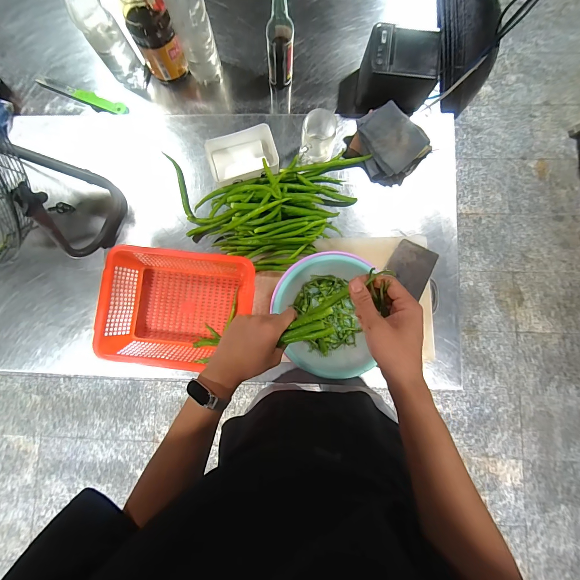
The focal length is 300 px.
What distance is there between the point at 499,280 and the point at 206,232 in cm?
152.6

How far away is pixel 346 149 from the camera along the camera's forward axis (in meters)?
0.768

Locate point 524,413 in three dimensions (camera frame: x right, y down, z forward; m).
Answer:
(1.114, 0.587, 1.550)

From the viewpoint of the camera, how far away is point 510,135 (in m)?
1.641

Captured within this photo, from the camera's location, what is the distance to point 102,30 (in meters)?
0.654

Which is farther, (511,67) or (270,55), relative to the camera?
(511,67)

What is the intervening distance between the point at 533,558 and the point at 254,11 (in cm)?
250.0

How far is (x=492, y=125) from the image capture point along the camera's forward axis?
165.1 centimetres

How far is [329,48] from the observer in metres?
0.819

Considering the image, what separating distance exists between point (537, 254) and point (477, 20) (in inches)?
45.98

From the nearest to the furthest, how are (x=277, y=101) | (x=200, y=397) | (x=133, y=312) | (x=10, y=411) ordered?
(x=200, y=397), (x=133, y=312), (x=277, y=101), (x=10, y=411)

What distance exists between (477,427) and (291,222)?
4.865ft

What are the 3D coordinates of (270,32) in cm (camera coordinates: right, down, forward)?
(-5.0, -60.5, 65.7)

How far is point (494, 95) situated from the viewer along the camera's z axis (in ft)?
5.488

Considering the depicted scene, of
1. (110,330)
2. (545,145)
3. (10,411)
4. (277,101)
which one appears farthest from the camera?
(545,145)

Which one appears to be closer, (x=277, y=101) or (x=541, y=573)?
(x=277, y=101)

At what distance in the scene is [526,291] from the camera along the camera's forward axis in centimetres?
158.7

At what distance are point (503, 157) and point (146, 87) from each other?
5.789 ft

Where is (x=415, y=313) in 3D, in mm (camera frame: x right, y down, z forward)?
(154, 28, 386)

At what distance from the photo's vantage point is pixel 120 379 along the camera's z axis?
4.891ft

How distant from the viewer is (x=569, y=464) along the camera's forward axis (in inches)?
61.33

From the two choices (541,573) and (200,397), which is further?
(541,573)

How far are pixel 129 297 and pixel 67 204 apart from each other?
1.009ft
